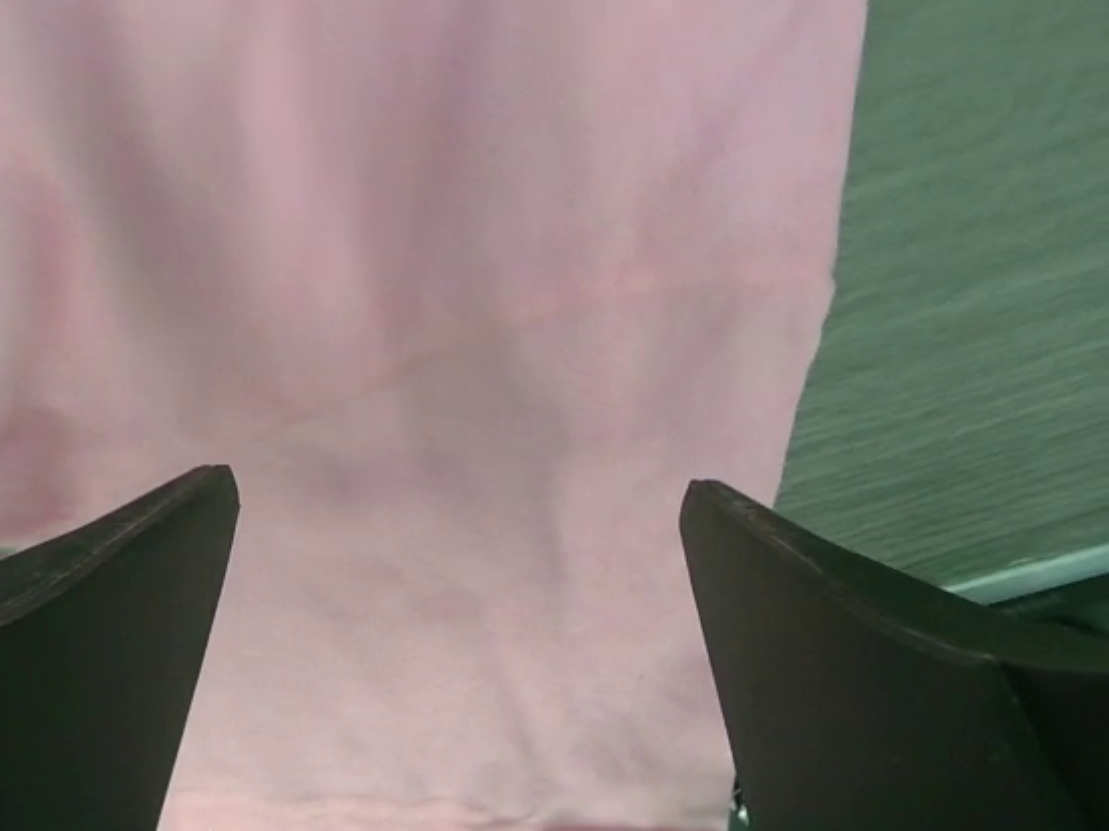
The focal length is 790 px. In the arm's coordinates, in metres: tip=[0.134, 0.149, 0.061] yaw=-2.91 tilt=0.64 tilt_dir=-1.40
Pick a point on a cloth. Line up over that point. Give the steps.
Cloth: at (437, 228)
Going straight down, the gripper lands at: (448, 420)
Error right in the image ~ -0.003 m
Error up in the image ~ 0.049 m
Image right, in the arm's axes = (cos(yaw), sin(yaw)) = (cos(-2.91), sin(-2.91)) = (-0.973, -0.230)
Image up, in the arm's axes = (-sin(yaw), cos(yaw)) = (0.230, -0.973)
Move = error right * image right + error up * image up = -0.003 * (-0.973, -0.230) + 0.049 * (0.230, -0.973) = (0.014, -0.047) m
Goal = tip + move = (0.134, 0.149) + (0.014, -0.047) = (0.148, 0.102) m
Distance to move = sqrt(0.014**2 + (-0.047)**2) = 0.049 m
Lined up to begin with (within 0.02 m)? 0.049 >= 0.02, so no
